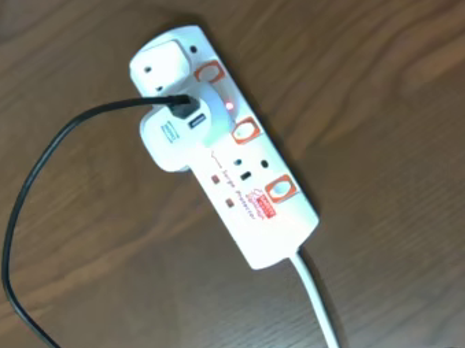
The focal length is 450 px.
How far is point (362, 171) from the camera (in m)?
0.353
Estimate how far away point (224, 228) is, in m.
0.389
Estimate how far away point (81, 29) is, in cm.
40.8
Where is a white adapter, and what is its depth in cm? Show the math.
Location: (206, 139)
Edge pixels: (146, 45), (282, 259)
Size in the image = sqrt((282 - 146)^2 + (259 - 45)^2) = 254 px
True size ≈ 20.6 cm
Depth = focal length * true size / size in the image = 450 * 20.6 / 254 = 36.5 cm
